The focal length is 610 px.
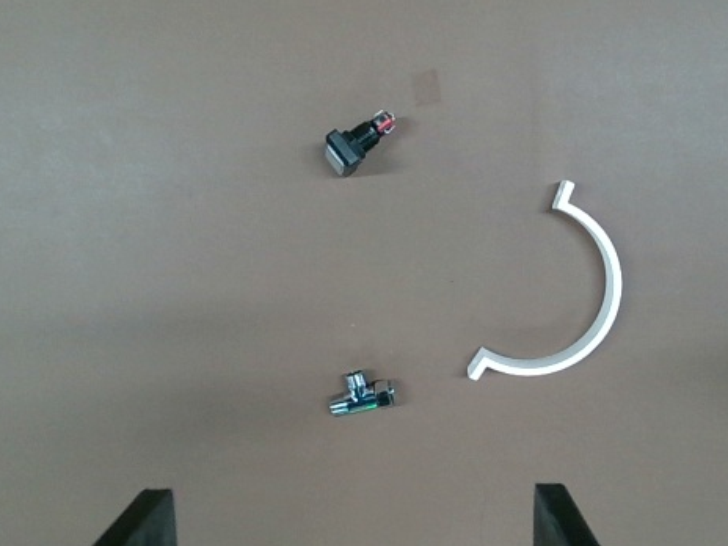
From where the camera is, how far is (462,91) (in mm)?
530

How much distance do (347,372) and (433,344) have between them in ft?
0.279

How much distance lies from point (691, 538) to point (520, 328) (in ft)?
0.861

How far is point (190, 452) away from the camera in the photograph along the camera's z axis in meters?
0.596

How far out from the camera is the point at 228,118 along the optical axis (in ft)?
1.813

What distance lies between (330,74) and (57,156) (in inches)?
10.39

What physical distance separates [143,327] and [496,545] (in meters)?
0.396

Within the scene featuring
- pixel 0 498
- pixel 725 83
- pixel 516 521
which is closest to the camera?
pixel 725 83

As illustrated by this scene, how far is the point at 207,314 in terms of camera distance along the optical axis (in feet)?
1.893

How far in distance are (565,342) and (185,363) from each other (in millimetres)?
355

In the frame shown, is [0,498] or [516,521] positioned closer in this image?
[516,521]

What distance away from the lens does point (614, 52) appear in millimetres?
513

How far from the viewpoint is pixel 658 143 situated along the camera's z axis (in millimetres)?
518

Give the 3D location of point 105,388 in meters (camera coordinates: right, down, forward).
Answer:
(-0.247, 0.111, 0.596)

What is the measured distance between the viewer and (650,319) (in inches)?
21.14

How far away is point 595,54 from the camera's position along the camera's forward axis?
1.688 ft

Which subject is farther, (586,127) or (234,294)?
(234,294)

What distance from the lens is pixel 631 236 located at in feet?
1.739

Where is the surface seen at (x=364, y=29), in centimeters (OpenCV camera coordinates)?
(0.1, -21.4, 53.1)

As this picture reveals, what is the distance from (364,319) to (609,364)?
228mm

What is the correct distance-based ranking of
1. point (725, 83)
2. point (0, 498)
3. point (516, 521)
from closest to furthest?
point (725, 83) → point (516, 521) → point (0, 498)

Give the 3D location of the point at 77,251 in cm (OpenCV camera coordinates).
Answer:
(-26.8, -2.0, 58.2)
